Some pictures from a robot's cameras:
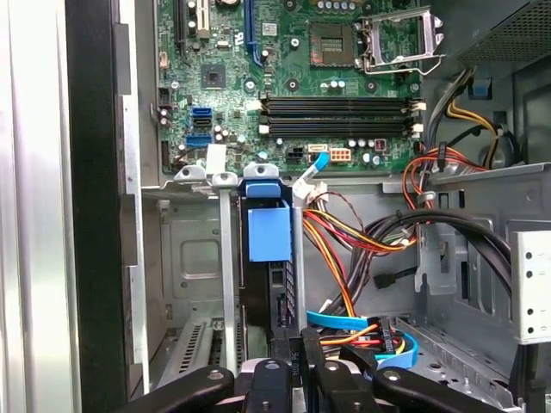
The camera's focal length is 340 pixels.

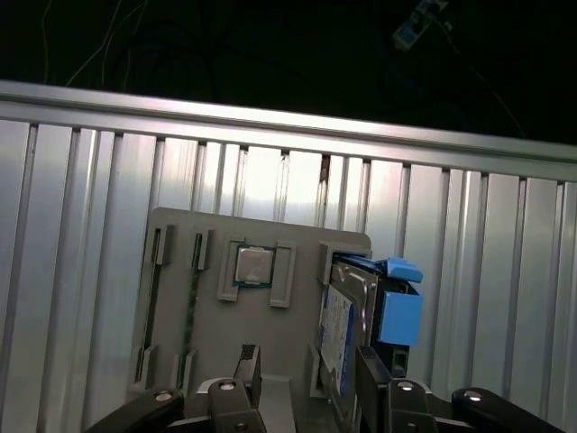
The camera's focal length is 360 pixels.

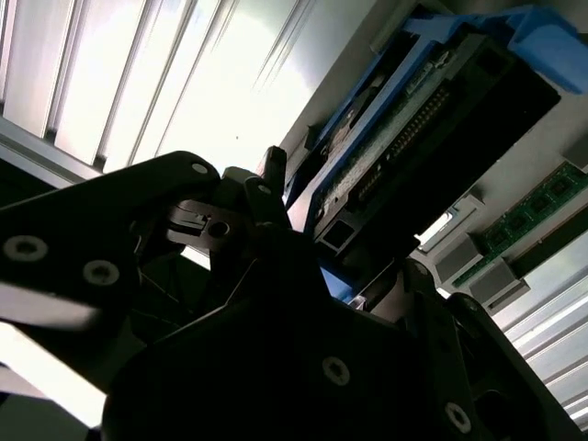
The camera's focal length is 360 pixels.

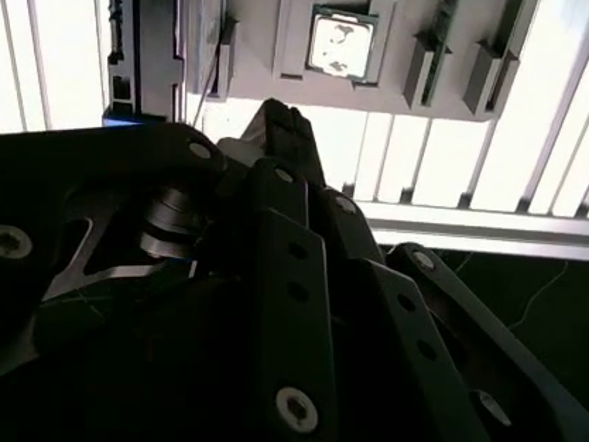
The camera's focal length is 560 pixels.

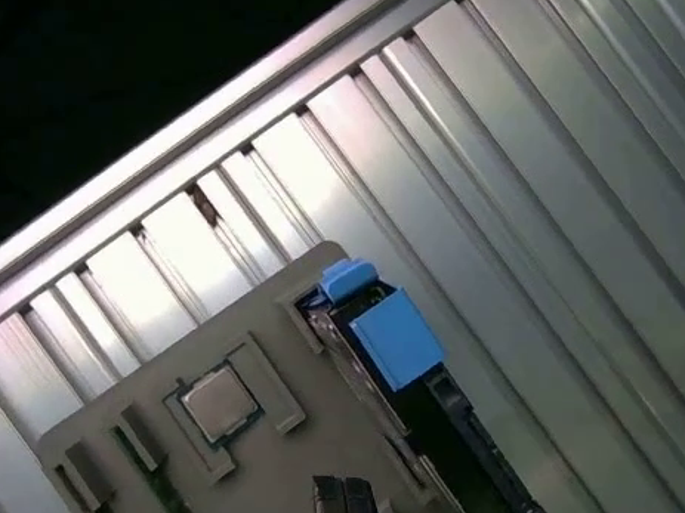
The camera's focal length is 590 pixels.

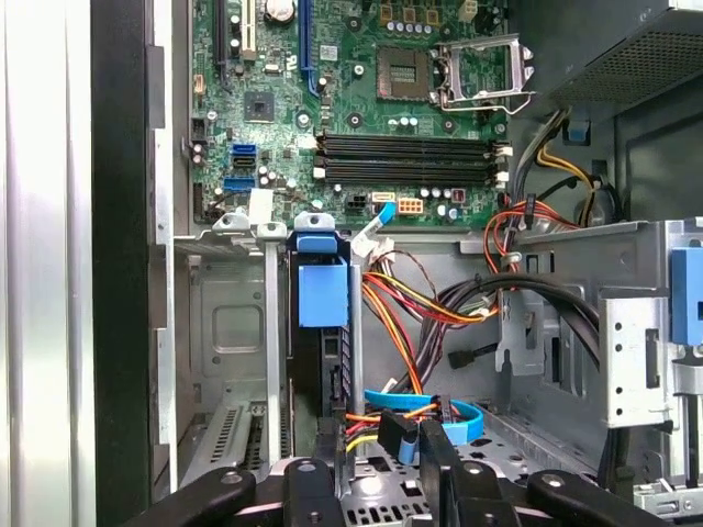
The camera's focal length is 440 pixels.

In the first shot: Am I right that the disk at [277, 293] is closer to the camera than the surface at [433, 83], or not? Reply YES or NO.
YES

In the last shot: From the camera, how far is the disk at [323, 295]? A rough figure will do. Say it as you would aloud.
eighteen centimetres

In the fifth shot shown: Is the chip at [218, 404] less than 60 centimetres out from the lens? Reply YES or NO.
YES

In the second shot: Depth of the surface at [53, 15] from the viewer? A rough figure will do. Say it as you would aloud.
one hundred seventeen centimetres

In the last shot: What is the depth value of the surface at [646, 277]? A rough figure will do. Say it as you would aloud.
twenty-two centimetres

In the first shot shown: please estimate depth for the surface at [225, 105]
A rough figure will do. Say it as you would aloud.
thirty centimetres

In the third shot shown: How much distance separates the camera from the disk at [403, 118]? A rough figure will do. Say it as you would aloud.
ten centimetres

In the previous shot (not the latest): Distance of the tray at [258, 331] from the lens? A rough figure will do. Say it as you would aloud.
thirty-three centimetres

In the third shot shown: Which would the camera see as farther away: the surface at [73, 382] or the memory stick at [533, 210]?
the memory stick at [533, 210]

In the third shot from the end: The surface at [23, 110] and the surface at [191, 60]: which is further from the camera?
the surface at [23, 110]

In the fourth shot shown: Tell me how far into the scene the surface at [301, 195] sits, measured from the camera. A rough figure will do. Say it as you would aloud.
twelve centimetres

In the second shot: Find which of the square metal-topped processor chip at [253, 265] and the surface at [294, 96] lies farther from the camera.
the surface at [294, 96]

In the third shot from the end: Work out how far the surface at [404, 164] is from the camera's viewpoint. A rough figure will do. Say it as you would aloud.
thirty-seven centimetres

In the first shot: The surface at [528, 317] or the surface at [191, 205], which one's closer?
the surface at [528, 317]

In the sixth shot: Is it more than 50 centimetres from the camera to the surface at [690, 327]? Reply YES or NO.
NO

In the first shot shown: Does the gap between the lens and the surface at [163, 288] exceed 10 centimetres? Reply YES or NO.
YES

